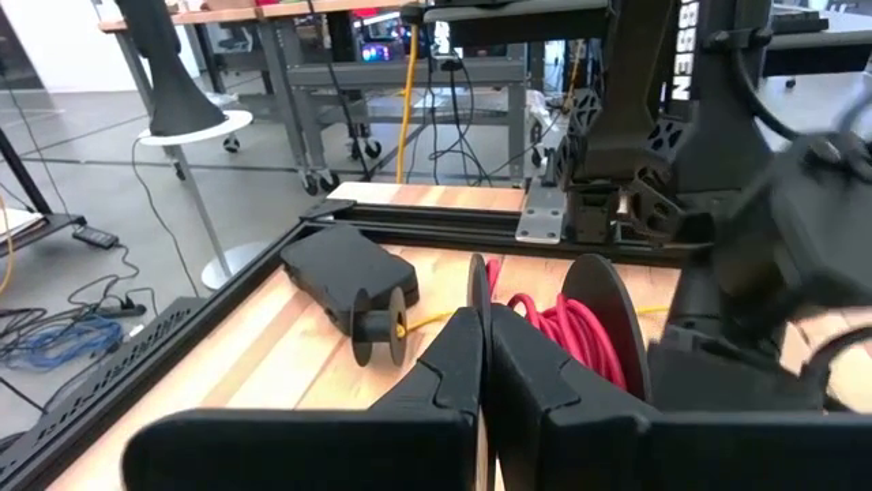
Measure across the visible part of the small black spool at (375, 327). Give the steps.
True size ≈ 4.9 cm
Opposite edges: (350, 328), (406, 326)
Apparent size = √((406 - 350)² + (328 - 326)²) = 56 px
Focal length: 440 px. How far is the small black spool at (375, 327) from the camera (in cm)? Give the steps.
Distance from the camera = focal length · true size / apparent size = 440 · 4.9 / 56 = 38.5 cm
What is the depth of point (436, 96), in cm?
221.4
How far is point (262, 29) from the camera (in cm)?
219.0
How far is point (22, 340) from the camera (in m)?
1.648
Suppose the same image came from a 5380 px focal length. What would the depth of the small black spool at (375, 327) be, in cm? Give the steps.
Distance from the camera = focal length · true size / apparent size = 5380 · 4.9 / 56 = 470.8 cm
